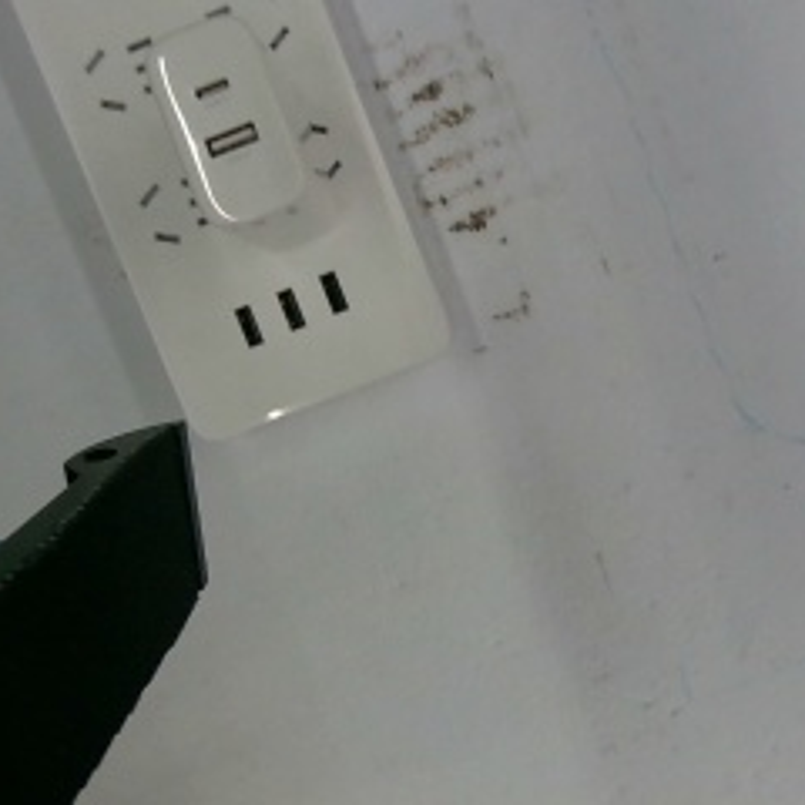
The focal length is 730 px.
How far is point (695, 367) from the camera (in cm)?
25.2
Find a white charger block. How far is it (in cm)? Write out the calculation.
Location: (206, 102)
Edges: (107, 225), (366, 121)
Size in pixels = sqrt((366 - 107)^2 + (225 - 121)^2) = 279 px
Actual size: about 8.4 cm
Depth = focal length * actual size / size in pixels = 730 * 8.4 / 279 = 22.0 cm
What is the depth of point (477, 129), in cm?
24.6
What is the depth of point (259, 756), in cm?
26.2
